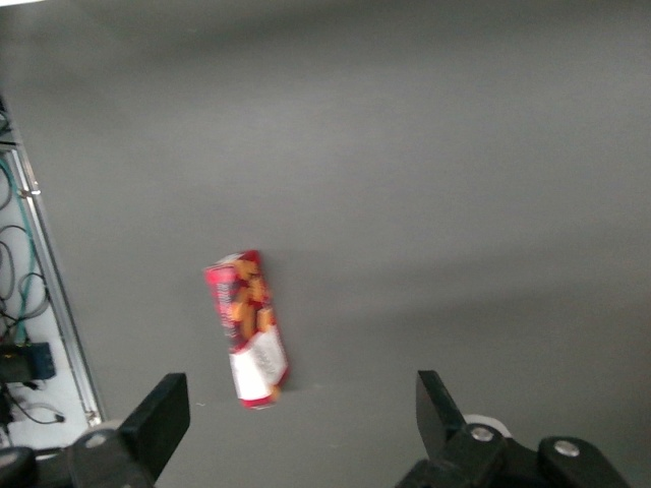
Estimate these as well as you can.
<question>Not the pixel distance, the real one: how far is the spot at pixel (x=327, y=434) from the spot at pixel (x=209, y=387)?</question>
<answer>Looks like 218 mm.</answer>
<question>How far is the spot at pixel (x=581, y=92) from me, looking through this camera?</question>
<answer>That's 533 mm.</answer>
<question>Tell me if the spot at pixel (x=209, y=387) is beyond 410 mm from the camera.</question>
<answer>yes</answer>
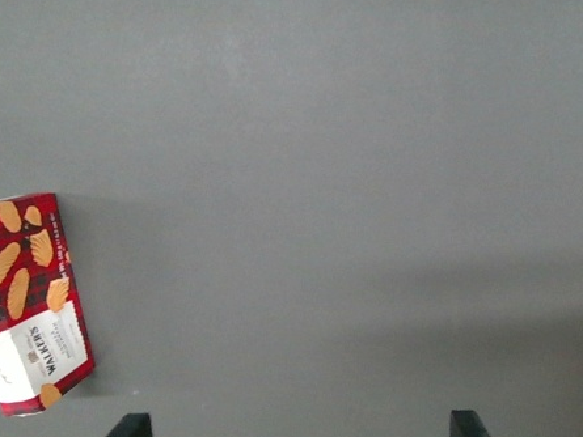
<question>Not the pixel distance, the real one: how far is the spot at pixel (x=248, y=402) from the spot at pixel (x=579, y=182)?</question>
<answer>Looks like 443 mm.</answer>
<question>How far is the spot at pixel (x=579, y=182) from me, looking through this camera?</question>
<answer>That's 505 mm.</answer>
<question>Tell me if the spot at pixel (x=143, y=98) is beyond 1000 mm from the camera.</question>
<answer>no</answer>
